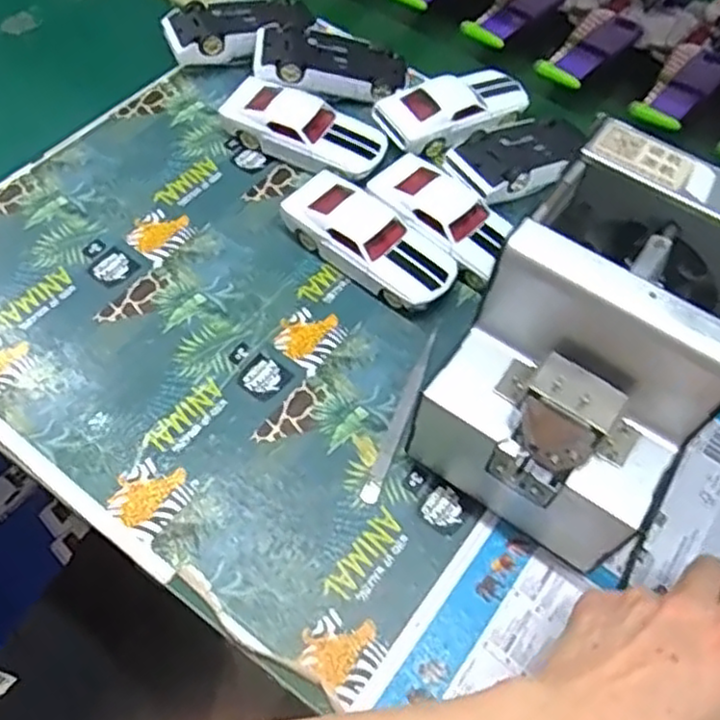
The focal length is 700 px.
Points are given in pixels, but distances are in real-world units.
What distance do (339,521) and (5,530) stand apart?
0.93m

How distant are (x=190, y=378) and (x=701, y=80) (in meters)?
0.49

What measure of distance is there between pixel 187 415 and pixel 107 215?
7.05 inches

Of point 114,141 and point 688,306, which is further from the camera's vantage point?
point 114,141

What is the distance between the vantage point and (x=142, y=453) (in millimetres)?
423

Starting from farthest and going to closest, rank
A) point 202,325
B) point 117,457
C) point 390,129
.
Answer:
point 390,129
point 202,325
point 117,457

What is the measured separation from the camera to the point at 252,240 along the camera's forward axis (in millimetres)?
512

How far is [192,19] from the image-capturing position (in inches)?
23.05

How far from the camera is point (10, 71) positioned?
61.4cm

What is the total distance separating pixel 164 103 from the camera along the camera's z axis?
0.58 metres

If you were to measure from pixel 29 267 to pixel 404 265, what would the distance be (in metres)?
0.26

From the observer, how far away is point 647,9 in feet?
2.14

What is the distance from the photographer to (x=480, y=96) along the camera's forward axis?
0.56m

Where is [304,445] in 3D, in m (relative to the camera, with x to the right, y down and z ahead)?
(-0.034, 0.052, 0.432)

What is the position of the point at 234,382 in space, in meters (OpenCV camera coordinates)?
(-0.081, 0.015, 0.451)

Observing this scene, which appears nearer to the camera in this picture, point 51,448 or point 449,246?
point 51,448

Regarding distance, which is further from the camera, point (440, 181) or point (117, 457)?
point (440, 181)

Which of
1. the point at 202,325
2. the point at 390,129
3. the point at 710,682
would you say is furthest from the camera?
the point at 390,129

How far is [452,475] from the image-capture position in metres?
0.42

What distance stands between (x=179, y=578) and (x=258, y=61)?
40.3cm

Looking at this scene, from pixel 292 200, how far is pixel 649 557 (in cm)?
32.6

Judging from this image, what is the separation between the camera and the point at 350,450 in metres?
0.43

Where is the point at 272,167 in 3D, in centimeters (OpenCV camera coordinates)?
(-6.8, -15.1, 55.1)
